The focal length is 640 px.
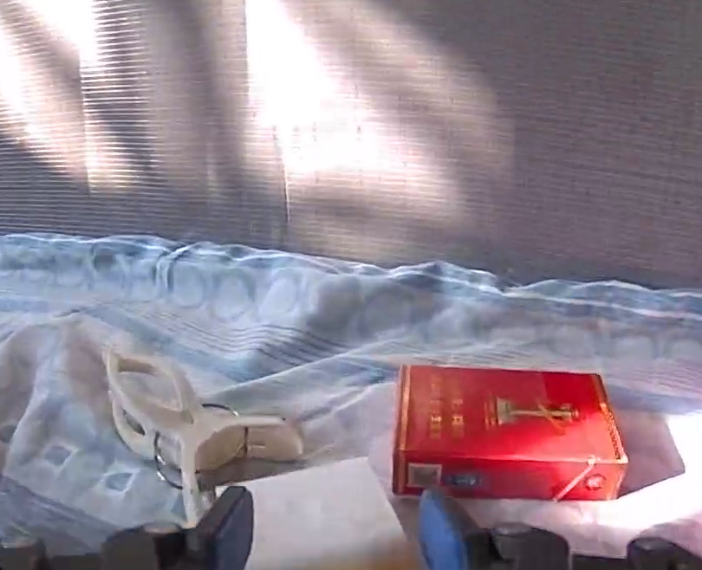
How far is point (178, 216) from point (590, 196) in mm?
248

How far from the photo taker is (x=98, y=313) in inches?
13.93

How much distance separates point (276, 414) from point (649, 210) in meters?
0.218

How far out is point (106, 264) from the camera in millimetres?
398

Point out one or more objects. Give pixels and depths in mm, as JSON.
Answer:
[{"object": "white clip", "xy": [193, 422], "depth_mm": 243}, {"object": "white adapter", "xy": [323, 521], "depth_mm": 188}, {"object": "red box", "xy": [510, 435], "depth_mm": 232}]

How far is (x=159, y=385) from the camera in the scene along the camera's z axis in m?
0.269

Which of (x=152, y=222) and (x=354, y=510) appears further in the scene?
(x=152, y=222)

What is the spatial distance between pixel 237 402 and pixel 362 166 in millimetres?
148

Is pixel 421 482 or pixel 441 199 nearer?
pixel 421 482

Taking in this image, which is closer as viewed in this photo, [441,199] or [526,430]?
[526,430]

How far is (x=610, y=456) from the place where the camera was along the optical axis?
0.217 meters

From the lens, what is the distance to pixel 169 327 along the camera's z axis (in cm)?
34.2

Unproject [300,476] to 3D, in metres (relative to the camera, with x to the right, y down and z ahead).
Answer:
(-0.017, 0.064, 0.209)

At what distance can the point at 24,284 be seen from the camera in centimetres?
40.1

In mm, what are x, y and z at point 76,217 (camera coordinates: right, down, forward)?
(-190, -50, 421)

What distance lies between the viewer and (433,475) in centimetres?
22.8

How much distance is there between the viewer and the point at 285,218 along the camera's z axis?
381mm

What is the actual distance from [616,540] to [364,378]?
0.448 feet
